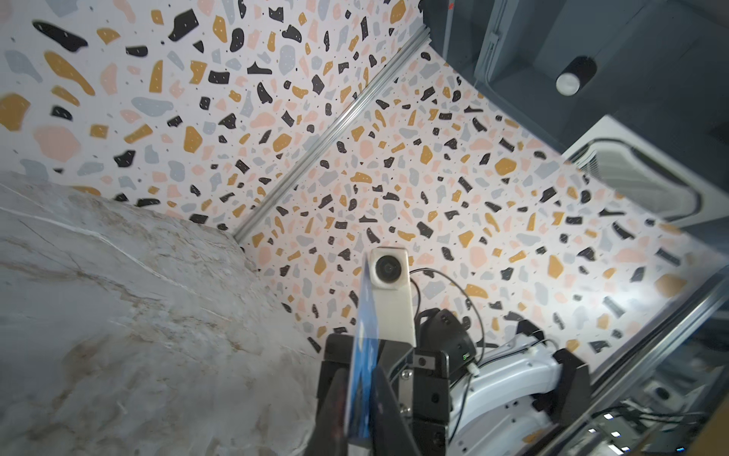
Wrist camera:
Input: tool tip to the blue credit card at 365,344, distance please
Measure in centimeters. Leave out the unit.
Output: 1.7
